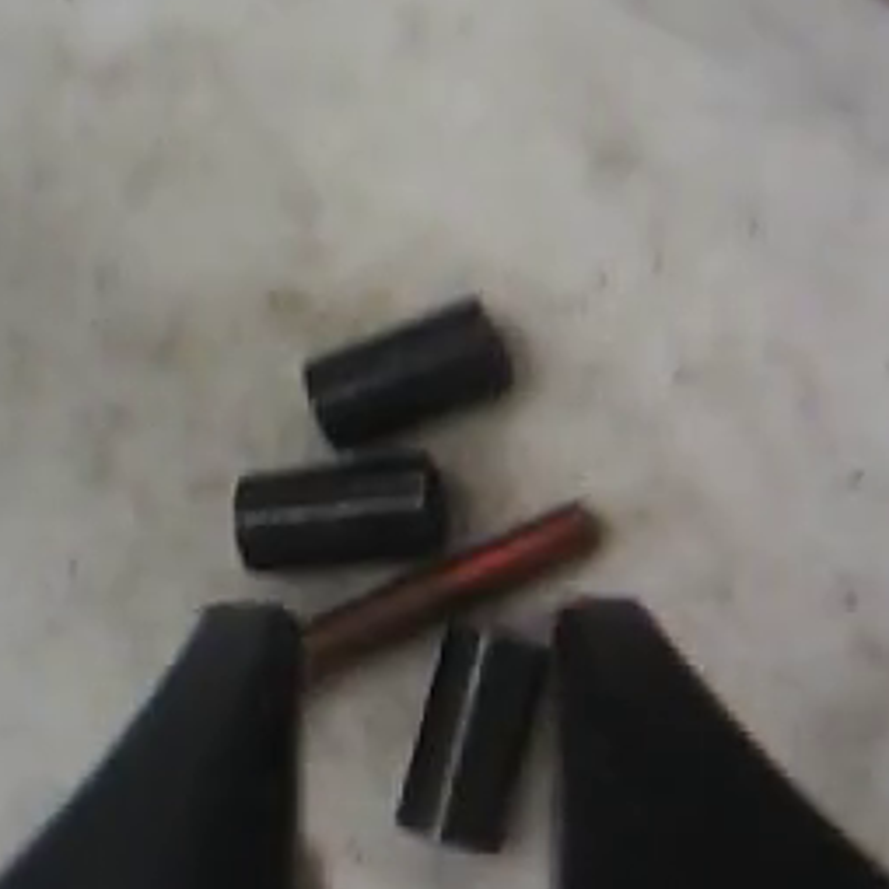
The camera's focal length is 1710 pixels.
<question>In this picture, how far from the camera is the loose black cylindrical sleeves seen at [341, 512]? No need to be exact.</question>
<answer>That's 0.29 metres.</answer>
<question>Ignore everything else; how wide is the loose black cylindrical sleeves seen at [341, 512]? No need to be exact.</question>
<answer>0.02 metres, roughly.</answer>
